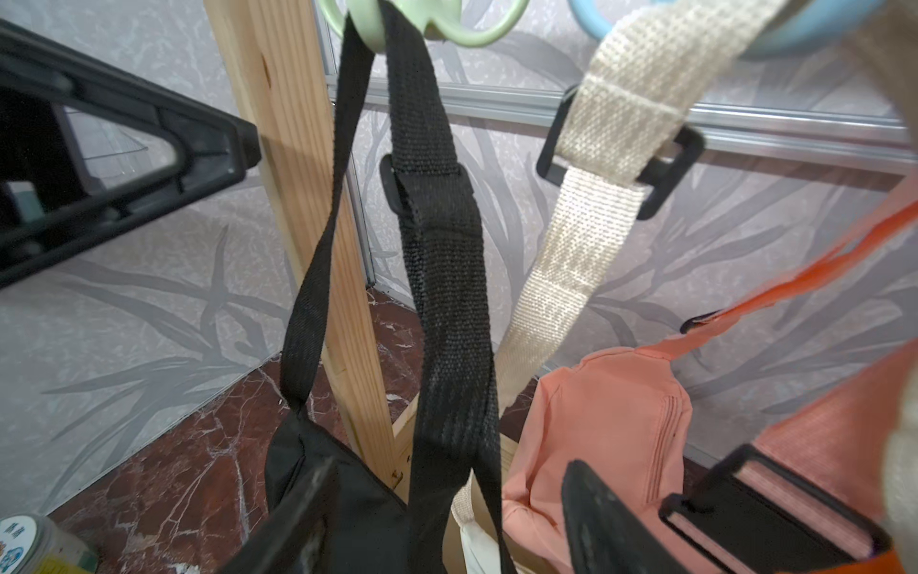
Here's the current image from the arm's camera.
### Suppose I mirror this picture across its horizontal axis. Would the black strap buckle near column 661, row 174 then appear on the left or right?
right

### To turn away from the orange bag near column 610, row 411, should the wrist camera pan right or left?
left

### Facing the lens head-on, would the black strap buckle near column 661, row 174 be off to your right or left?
left

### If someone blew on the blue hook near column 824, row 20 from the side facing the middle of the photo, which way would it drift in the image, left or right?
right

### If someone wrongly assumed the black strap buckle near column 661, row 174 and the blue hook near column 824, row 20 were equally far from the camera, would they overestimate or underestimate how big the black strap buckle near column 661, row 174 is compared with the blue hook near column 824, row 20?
underestimate

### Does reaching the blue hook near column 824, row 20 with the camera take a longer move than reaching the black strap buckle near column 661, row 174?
no

